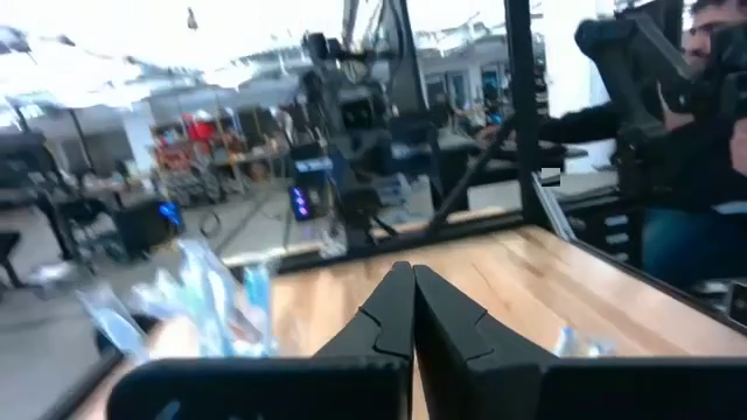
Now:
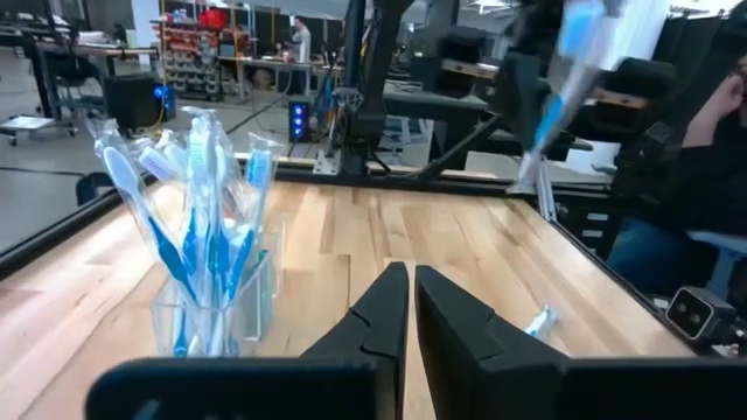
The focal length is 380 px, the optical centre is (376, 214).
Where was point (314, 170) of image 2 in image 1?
[322, 254]
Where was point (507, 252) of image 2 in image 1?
[535, 287]
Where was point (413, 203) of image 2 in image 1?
[426, 260]
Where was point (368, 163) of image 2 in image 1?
[372, 232]
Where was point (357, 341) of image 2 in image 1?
on the gripper
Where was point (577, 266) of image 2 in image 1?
[612, 283]
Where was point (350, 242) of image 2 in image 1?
hidden
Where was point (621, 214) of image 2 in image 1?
[639, 208]
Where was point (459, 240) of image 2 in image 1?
[483, 288]
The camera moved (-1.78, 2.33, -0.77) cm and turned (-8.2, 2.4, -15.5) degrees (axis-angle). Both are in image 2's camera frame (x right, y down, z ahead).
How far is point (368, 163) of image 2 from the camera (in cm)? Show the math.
Match in image 1: (372, 232)
Lens distortion: small
With the camera's turn undone = (372, 232) rotated by (8.2, -2.4, 15.5) degrees = (359, 174)
Shift in y = 174 - 163 = 11 px
Pixels from centre = 174 - 214 = -40 px
Depth = (focal length × move down - pixels from centre × move ahead) / shift = (380 × 2.33 - (-40) × (-0.77)) / 11 = (885.4 - 30.8) / 11 = 854.6 / 11 = 77.7 cm
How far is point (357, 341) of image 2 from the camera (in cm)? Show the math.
Match in image 1: it moves with the camera, so can't triangulate
Depth ≈ 6.4 cm
